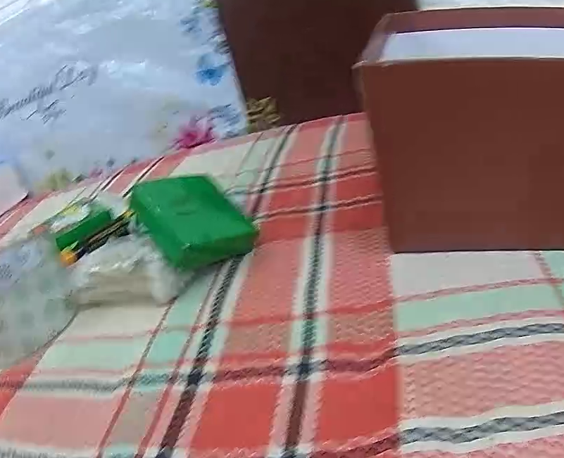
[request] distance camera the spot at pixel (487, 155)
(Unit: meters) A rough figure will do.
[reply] It's 0.23 m away.
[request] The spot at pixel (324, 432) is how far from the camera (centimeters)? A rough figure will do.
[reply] Close to 18 cm.
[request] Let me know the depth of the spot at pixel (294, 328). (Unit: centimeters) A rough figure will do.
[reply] It's about 24 cm away.
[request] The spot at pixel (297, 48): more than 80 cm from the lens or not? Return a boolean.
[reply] False
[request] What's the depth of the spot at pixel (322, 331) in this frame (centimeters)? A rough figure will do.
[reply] Around 23 cm.
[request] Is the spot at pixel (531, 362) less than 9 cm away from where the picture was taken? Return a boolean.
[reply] False
